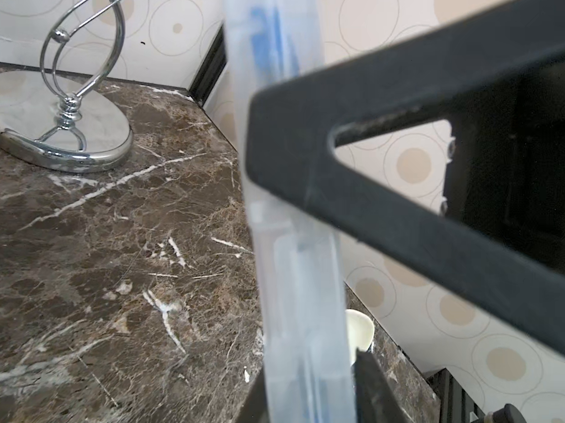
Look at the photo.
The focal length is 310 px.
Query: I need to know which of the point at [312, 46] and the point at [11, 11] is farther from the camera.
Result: The point at [11, 11]
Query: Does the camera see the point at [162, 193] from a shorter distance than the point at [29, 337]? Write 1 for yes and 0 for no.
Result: 0
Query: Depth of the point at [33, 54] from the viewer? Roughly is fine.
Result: 45 cm
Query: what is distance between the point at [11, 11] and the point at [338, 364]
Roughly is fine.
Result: 55 cm
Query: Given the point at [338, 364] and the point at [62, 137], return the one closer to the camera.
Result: The point at [338, 364]
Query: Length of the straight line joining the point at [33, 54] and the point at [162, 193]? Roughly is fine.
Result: 26 cm
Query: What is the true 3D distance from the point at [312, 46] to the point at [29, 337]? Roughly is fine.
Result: 30 cm
